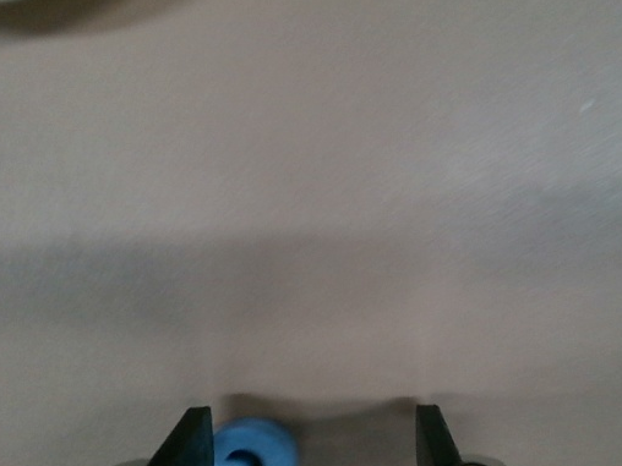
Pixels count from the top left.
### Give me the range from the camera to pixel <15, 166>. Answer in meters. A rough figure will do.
approximately 0.17 meters

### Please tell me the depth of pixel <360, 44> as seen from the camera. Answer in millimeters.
approximately 156 millimeters

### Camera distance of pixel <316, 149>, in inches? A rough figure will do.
approximately 6 inches

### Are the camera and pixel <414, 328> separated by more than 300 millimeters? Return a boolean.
false

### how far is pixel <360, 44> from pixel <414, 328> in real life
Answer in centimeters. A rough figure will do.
approximately 10 centimeters

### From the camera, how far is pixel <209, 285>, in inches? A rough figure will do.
approximately 6 inches

